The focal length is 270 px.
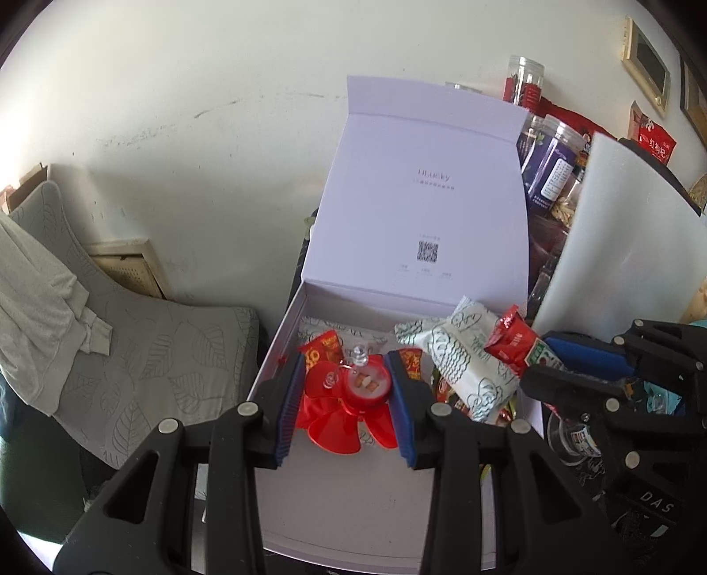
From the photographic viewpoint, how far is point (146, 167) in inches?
16.61

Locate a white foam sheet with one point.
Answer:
[628,239]

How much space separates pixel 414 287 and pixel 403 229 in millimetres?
57

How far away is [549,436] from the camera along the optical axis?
18.4 centimetres

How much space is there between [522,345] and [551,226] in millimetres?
258

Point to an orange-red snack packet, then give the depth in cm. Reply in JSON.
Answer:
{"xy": [325, 350], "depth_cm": 20.1}

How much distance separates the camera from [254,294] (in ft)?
2.208

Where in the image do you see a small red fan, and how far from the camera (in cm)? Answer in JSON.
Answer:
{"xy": [354, 398], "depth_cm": 9.5}

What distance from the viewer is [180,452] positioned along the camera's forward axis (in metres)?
0.057

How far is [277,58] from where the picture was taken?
11.93 inches

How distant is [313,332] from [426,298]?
105 mm

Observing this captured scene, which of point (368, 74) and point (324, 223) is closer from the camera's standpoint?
point (324, 223)

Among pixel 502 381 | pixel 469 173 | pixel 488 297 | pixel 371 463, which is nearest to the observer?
pixel 502 381

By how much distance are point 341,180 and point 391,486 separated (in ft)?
0.956

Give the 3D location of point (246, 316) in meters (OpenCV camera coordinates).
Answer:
(-0.253, 0.083, 0.659)

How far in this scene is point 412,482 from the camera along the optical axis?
0.562 feet

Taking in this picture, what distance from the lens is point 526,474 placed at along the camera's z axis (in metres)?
0.044

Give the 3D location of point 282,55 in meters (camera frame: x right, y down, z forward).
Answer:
(-0.097, -0.350, 0.300)

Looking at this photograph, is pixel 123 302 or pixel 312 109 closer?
pixel 312 109

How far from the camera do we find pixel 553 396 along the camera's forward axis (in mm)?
86

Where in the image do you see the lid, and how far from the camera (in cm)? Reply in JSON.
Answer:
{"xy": [429, 190], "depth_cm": 26.0}

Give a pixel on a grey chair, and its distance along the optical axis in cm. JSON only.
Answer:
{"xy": [146, 354], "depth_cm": 51.6}

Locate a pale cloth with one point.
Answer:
(31,305)
